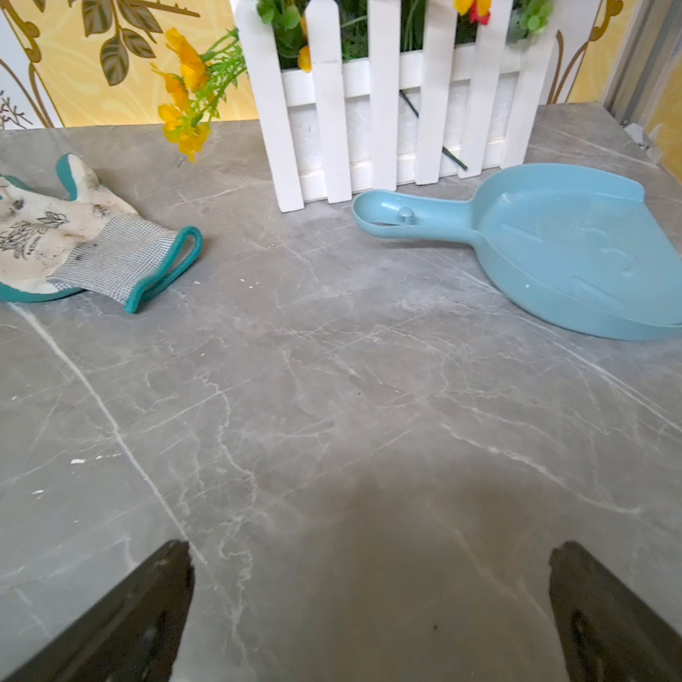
Robot self-check: advance 8 cm in gripper direction; still short of the blue dustpan at (568, 248)? True or false?
true
Distance of the teal glove at (30, 241) from the lens (centimeters)?
approximately 25.4 cm
Find the gripper displacement, left-right and up-down in the camera view, that aligns it with the blue dustpan at (568, 248). (in centimeters)
13.4 cm to the right / 2.7 cm up
What's the left-right and up-down distance between where the gripper is pointing and the teal glove at (30, 241) (centimeters)?
22.2 cm to the left / 3.0 cm up
